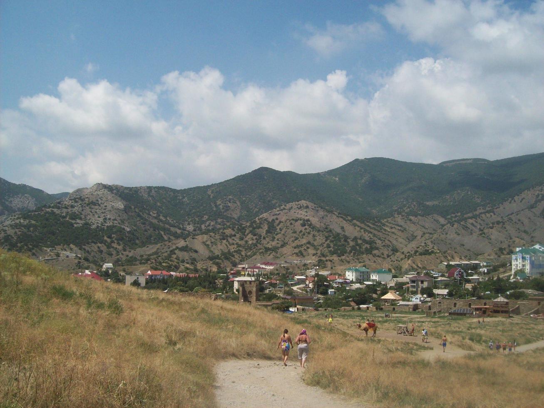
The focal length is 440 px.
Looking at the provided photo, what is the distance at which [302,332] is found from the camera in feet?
44.0

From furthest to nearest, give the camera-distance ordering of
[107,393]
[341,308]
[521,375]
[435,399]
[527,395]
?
[341,308]
[521,375]
[527,395]
[435,399]
[107,393]

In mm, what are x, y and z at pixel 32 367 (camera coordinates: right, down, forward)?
(-3126, 2135, 5801)

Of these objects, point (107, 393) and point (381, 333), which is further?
point (381, 333)

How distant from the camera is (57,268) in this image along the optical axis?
18688 millimetres

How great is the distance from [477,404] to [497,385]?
4.62 metres

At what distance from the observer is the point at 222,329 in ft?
53.2

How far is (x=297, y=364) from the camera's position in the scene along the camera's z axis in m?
13.7

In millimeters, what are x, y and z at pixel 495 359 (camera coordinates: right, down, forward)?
(9582, 6695, 19109)

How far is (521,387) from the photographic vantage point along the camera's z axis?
13406 mm

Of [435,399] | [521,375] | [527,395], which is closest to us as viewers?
[435,399]

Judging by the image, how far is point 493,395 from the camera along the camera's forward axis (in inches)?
447

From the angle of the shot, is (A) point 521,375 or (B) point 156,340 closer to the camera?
(B) point 156,340

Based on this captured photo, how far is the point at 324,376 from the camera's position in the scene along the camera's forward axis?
10.3 meters

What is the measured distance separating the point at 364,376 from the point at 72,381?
7.16 meters

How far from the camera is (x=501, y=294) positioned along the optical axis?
222 feet

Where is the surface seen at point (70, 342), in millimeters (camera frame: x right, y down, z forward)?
(-3562, 2450, 7852)

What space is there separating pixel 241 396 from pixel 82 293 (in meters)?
7.67

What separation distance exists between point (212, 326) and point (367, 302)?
189 feet

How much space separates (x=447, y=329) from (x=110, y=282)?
2488cm

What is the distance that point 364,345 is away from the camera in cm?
1977

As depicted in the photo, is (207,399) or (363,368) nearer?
(207,399)

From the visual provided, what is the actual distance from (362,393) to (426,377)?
5.11 metres
